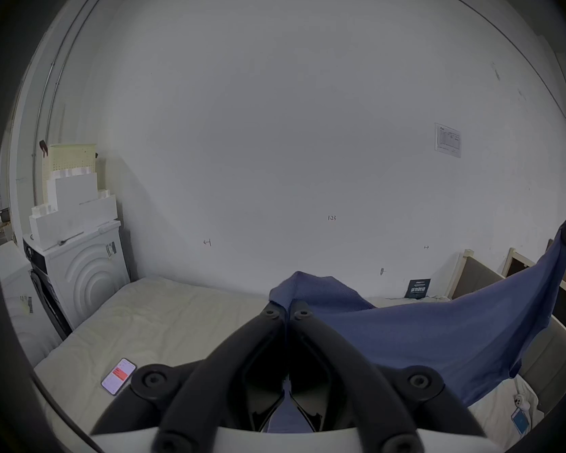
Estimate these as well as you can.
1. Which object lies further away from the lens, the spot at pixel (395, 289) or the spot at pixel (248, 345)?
spot at pixel (395, 289)
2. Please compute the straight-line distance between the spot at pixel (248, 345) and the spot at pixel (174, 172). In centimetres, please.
108.1
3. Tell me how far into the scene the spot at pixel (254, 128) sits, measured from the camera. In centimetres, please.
82.9
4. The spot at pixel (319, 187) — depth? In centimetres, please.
88.6
